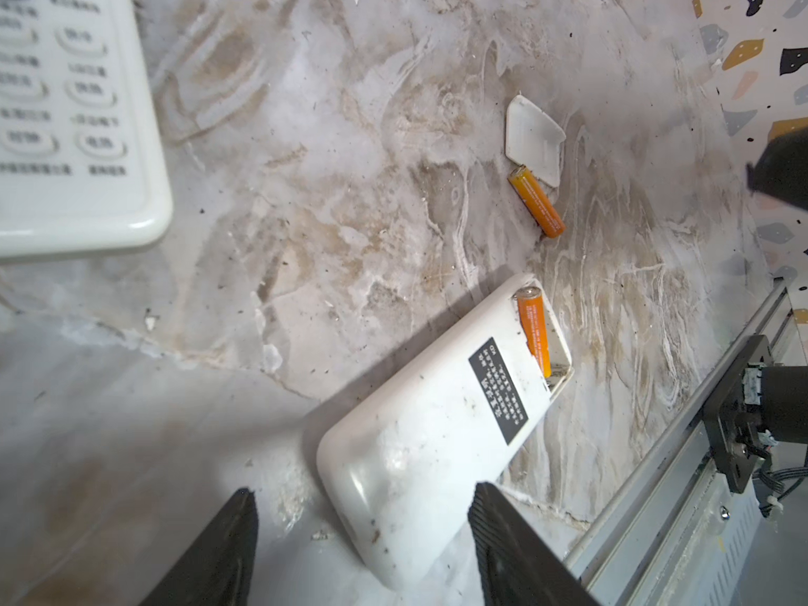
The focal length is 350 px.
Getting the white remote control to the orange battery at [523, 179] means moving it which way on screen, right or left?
Right
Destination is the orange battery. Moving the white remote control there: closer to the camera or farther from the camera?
Farther
